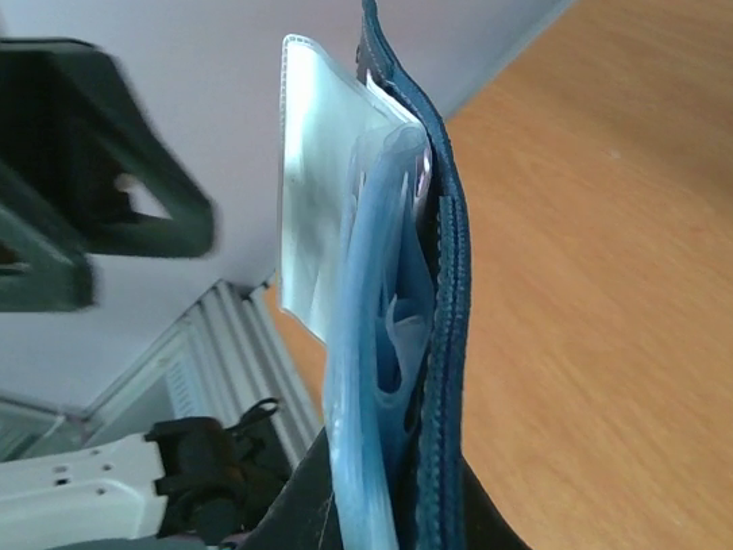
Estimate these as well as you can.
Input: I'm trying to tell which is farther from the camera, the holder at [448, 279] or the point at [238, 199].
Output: point at [238, 199]
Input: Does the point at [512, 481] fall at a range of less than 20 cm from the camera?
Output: nope
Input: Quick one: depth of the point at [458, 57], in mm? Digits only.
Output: 681
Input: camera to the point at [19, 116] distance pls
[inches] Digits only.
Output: 6.4
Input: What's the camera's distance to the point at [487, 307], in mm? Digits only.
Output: 502
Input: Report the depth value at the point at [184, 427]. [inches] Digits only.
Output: 17.7
